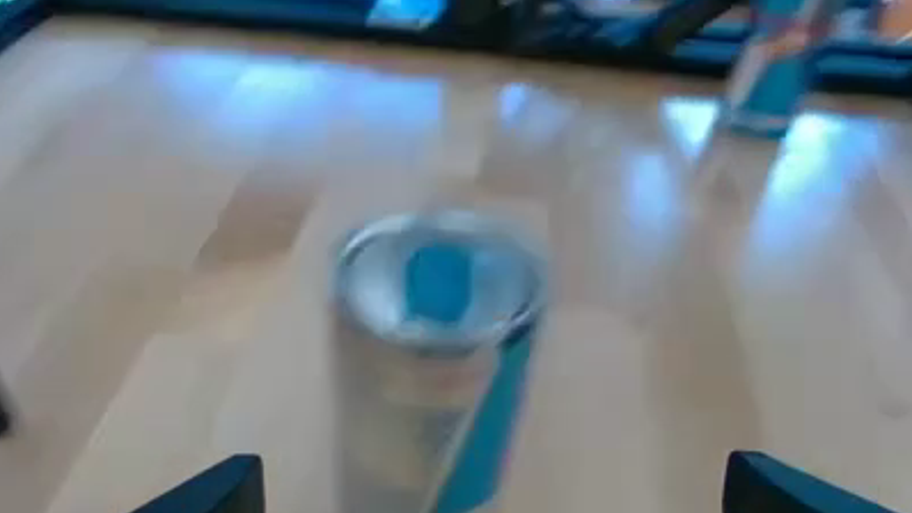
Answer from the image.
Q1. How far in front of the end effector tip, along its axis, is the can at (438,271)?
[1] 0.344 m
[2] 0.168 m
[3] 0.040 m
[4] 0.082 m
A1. [4] 0.082 m

